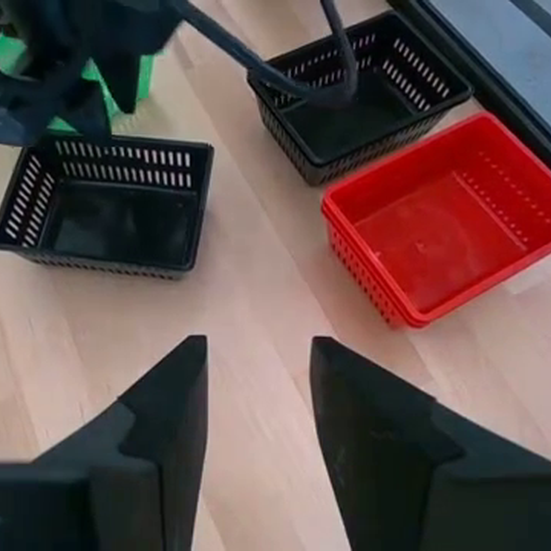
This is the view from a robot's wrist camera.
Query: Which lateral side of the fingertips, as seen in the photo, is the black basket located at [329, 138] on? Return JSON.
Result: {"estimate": "right"}
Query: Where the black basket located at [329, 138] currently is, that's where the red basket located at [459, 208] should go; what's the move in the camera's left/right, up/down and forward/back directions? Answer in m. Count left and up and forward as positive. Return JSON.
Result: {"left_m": 0.10, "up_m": 0.07, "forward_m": 0.04}
